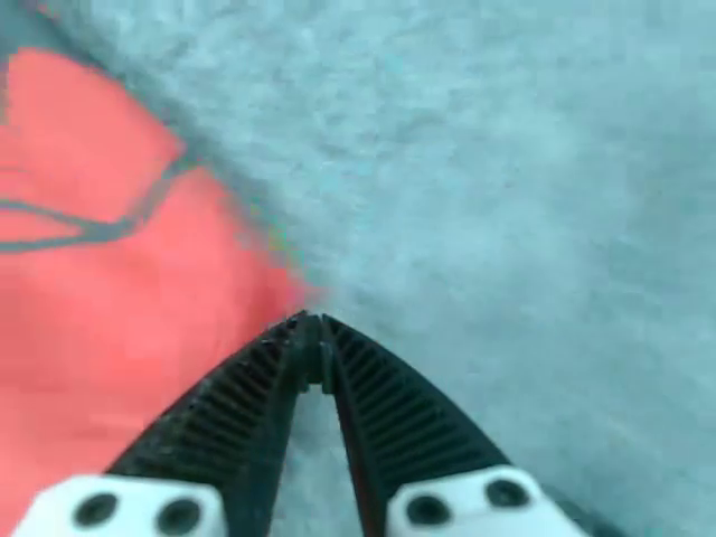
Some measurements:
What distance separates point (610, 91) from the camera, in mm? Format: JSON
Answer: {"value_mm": 138}
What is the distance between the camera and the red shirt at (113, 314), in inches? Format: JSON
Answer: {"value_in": 5.7}
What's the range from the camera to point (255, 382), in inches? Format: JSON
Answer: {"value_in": 4.2}
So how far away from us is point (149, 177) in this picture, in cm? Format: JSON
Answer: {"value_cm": 13.3}
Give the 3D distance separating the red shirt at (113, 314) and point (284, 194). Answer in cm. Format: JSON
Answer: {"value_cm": 5.9}
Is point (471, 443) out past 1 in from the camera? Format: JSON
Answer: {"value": true}
